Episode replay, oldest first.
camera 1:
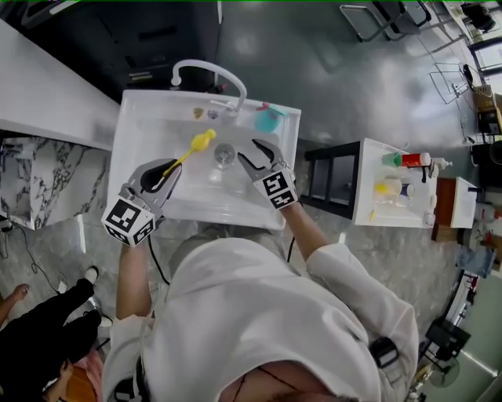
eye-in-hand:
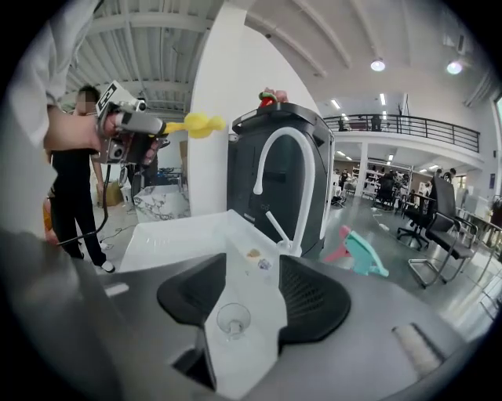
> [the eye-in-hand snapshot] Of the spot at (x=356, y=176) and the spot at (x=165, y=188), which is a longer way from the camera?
the spot at (x=356, y=176)
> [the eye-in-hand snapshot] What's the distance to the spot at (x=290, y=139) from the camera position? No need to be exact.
19 inches
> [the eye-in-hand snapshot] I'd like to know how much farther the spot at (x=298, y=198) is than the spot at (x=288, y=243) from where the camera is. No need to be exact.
10 inches
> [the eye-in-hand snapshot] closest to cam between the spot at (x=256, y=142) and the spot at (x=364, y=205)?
the spot at (x=256, y=142)
